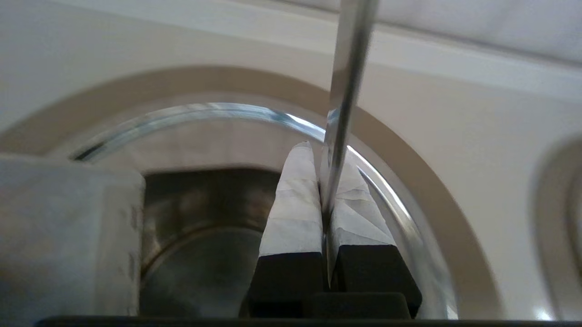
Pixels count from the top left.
**Question:** Estimate the camera's range to the spot at column 83, row 87. Report lengths in m. Round it.
**Answer:** 0.19 m.

**Question:** Quick one: depth of the spot at column 172, row 39? Report lengths in m. Round it.
**Answer:** 0.22 m.

**Question:** Now find how far the spot at column 491, row 289 is from the spot at column 172, row 39. Report lengths in m. Round it.
**Answer:** 0.27 m.

**Question:** Along the viewing direction, how far away is the spot at column 259, row 21? Report lengths in m. Round it.
**Answer:** 0.23 m.

**Question:** Which is farther from the spot the photo was taken from, the spot at column 491, row 289 or the spot at column 460, row 22?
**Answer:** The spot at column 460, row 22.

